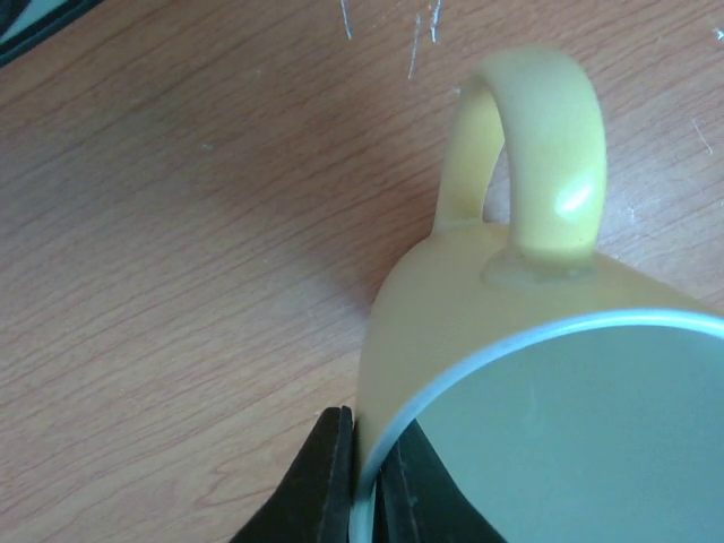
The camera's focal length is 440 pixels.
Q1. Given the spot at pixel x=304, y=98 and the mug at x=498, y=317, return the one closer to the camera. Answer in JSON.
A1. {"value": "mug at x=498, y=317"}

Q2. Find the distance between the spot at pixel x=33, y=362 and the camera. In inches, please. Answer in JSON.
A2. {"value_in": 6.6}

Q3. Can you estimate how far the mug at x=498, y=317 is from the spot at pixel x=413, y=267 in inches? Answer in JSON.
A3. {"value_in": 2.5}

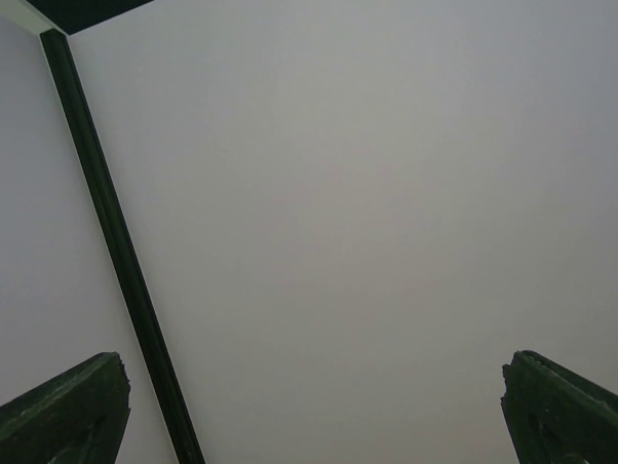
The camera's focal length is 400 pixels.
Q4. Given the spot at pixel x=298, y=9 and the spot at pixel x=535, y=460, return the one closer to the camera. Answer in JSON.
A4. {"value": "spot at pixel x=535, y=460"}

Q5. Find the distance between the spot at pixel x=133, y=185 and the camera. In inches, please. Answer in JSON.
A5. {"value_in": 25.9}

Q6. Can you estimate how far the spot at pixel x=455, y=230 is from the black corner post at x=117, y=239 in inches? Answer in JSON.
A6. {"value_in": 21.2}

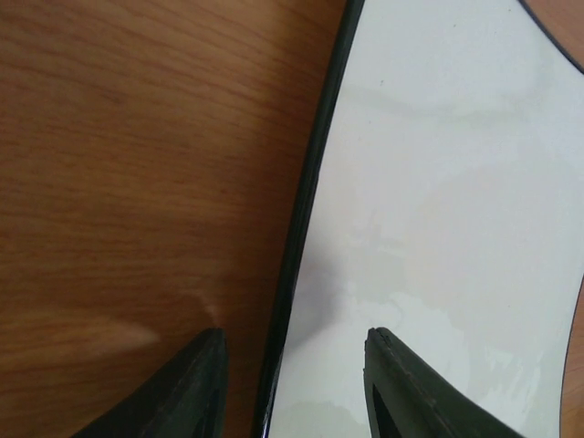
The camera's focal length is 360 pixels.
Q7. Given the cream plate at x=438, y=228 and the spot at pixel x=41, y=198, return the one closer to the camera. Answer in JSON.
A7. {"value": "spot at pixel x=41, y=198"}

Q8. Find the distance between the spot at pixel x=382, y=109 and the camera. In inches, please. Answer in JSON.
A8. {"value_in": 4.8}

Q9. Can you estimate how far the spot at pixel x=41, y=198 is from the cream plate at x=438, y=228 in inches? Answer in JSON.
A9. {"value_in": 5.4}

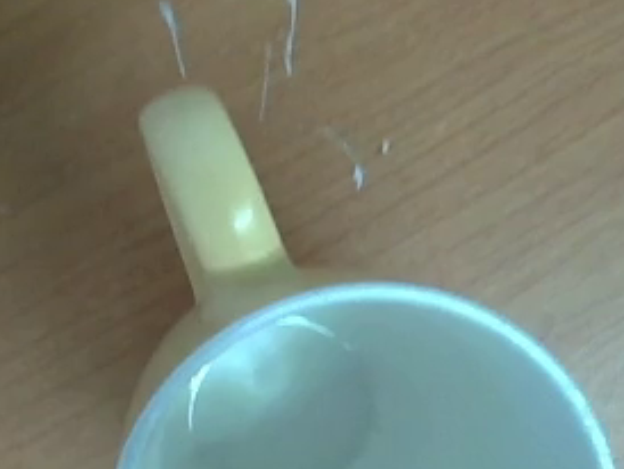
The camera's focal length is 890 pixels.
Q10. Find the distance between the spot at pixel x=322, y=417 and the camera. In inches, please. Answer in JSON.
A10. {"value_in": 9.4}

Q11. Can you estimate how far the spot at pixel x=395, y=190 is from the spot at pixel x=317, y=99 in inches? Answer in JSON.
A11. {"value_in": 1.2}

